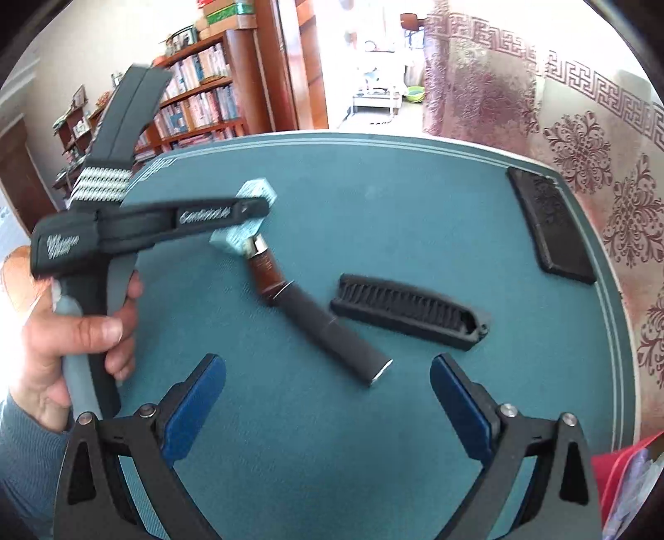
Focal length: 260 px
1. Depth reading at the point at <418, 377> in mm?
I'd estimate 127 millimeters.
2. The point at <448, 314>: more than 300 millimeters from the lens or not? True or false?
False
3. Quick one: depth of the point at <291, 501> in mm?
I'd estimate 96 millimeters.
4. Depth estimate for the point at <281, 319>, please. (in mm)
It's roughly 159 millimeters from the lens.
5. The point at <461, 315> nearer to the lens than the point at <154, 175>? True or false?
True
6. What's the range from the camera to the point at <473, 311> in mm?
132 millimeters, roughly.
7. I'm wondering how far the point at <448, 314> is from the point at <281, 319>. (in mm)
Looks like 101 millimeters.
